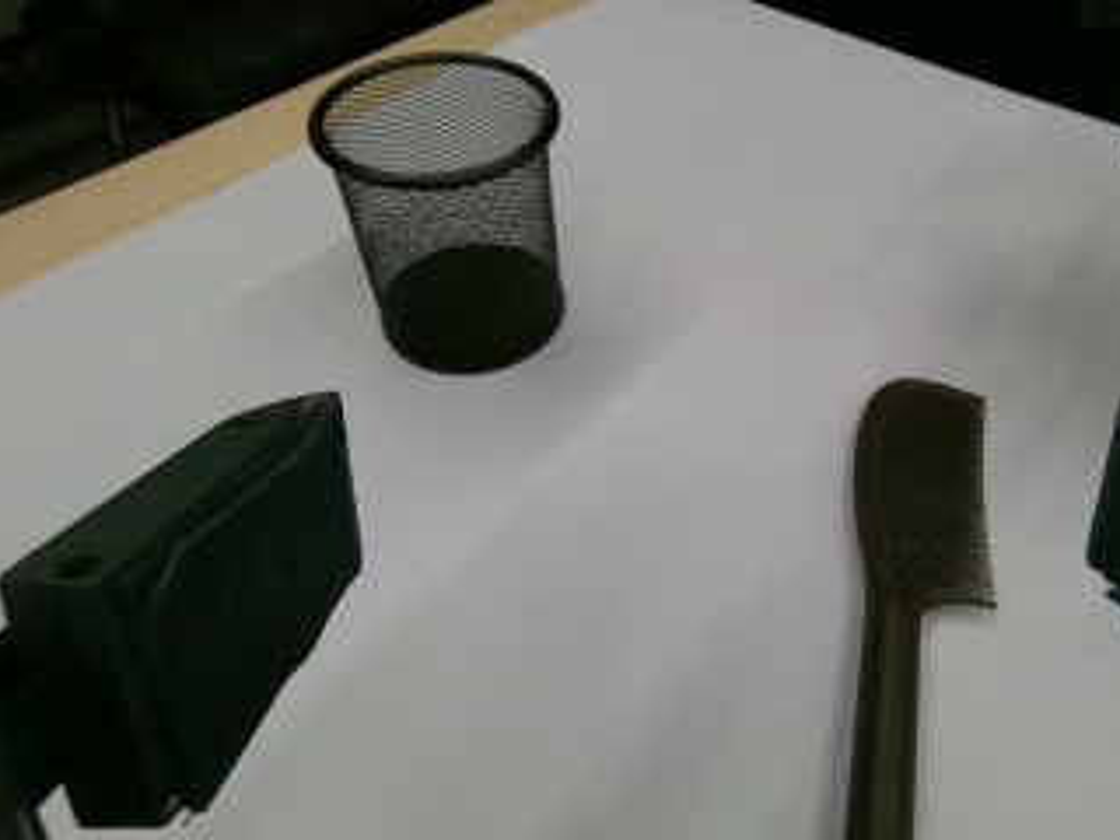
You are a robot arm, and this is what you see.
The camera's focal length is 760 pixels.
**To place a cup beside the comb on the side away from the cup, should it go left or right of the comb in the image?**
right

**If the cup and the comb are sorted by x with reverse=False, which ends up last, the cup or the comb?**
the comb

